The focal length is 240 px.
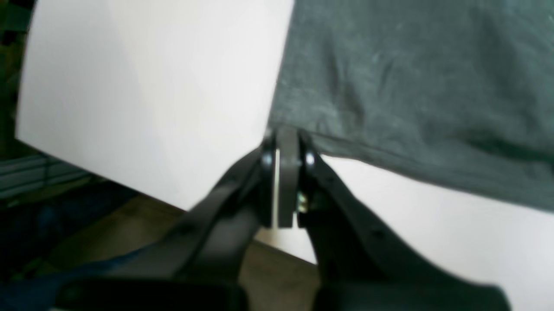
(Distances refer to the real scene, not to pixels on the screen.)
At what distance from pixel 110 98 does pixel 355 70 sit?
0.183m

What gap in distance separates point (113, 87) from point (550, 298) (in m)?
0.333

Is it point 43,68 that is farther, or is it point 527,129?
point 43,68

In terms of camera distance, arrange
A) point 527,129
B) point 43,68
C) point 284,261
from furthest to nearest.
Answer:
point 284,261 → point 43,68 → point 527,129

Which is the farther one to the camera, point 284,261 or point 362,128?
point 284,261

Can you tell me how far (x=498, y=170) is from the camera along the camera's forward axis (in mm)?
140

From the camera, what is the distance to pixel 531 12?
0.417ft

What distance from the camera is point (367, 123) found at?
151mm

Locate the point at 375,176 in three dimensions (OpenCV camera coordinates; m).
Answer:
(0.061, 0.012, 0.154)

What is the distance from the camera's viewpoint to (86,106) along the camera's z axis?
0.610ft

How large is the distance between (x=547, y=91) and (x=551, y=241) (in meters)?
0.090

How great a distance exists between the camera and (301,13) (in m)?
0.146

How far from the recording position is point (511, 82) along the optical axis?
13.3 centimetres

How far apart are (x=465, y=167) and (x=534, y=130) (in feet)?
0.132

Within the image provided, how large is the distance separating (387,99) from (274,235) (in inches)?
4.75

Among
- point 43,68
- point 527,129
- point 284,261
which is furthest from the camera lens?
point 284,261

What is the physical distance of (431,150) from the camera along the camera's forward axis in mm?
148

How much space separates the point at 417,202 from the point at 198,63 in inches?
6.87

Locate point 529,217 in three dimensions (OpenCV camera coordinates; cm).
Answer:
(15.1, 3.6, 14.0)

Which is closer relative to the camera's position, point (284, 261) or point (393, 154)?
point (393, 154)

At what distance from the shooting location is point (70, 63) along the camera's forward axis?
18.2 cm

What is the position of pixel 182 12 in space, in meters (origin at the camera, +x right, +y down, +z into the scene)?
(-0.068, -0.099, 0.159)

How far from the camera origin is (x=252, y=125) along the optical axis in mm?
163
